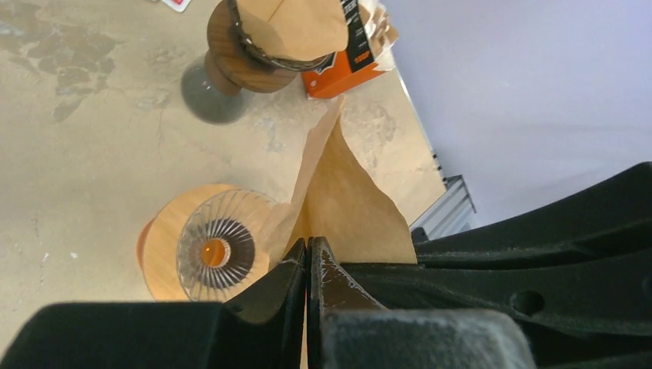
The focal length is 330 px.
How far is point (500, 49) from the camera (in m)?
0.59
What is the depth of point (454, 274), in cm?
12.2
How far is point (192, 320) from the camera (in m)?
0.03
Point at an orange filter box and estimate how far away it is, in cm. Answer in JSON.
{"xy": [347, 71], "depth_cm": 47.9}
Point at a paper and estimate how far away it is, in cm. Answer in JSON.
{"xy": [295, 28], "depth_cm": 28.1}
